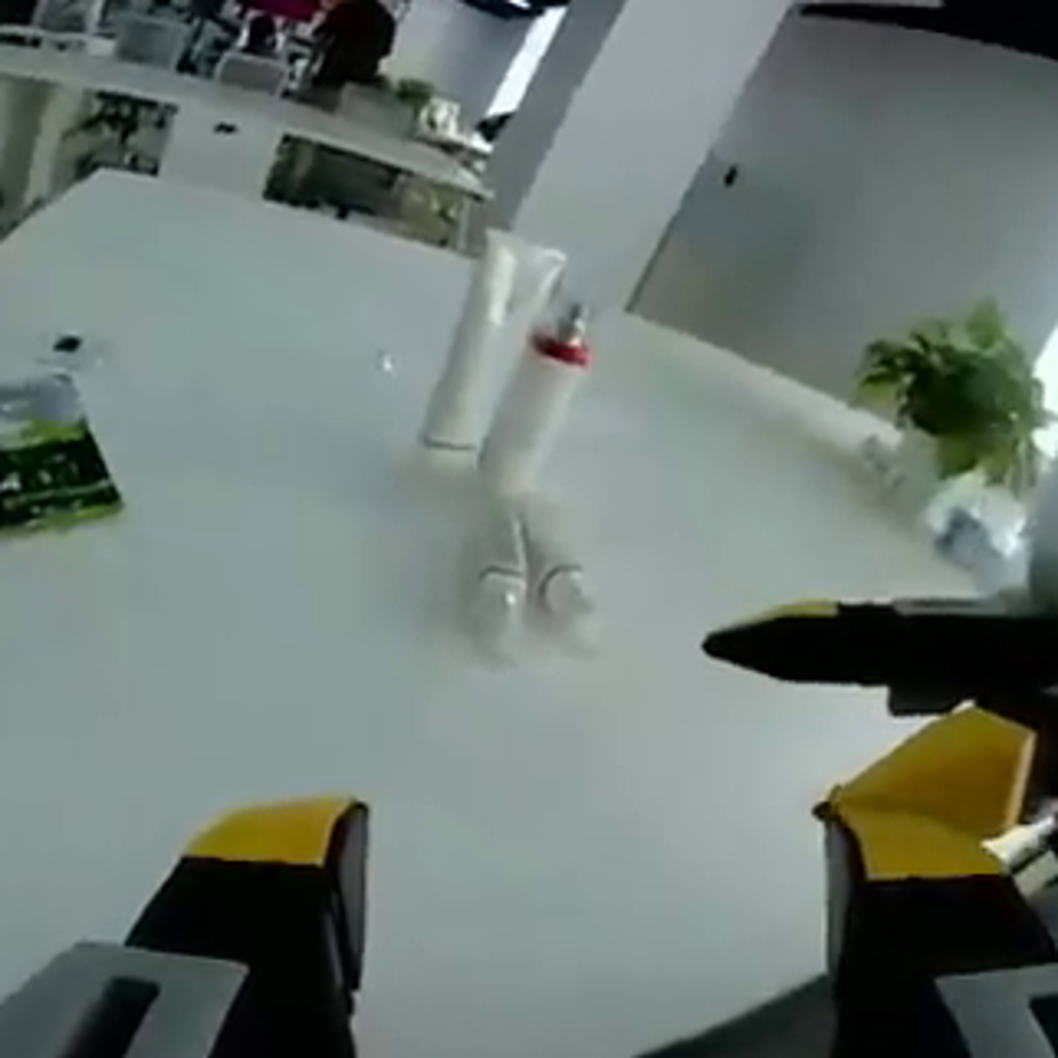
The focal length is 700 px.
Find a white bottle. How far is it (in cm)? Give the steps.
Location: (553, 369)
Endpoints: (496, 491), (578, 308)
Size in the image = sqrt((578 - 496)^2 + (491 - 308)^2) = 201 px
Physical size: about 14.8 cm
Distance from the camera = focal length * physical size / size in the image = 700 * 14.8 / 201 = 51.5 cm
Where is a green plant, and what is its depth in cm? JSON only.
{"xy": [954, 379], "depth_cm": 103.2}
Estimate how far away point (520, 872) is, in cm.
26.7
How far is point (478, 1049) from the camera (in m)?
0.19
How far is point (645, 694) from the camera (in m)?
0.41
